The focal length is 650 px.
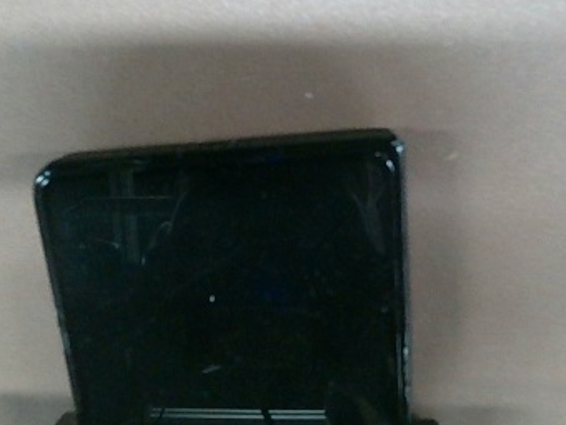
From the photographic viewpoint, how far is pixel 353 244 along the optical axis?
0.397 feet

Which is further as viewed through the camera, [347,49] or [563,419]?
[563,419]

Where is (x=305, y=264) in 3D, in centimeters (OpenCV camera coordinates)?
(0.4, 1.0, 12.2)

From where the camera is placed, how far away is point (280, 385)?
130mm

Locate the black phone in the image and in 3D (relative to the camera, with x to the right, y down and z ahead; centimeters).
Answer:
(230,289), at (-1.0, 1.5, 12.5)

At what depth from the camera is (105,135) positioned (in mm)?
133

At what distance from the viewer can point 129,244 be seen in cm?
12.3

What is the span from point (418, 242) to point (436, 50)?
0.130ft

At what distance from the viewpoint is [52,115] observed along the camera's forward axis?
0.13 metres

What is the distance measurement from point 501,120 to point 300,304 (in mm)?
54

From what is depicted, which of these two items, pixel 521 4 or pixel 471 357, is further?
pixel 471 357

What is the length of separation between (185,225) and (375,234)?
3.6 cm

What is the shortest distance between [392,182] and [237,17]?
0.04 meters

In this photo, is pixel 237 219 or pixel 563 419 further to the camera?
pixel 563 419

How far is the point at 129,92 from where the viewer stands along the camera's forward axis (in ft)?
0.43

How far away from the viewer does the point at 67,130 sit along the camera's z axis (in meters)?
0.13

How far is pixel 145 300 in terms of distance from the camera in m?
0.13

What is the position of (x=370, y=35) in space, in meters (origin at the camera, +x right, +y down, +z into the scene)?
(0.017, -0.034, 0.125)
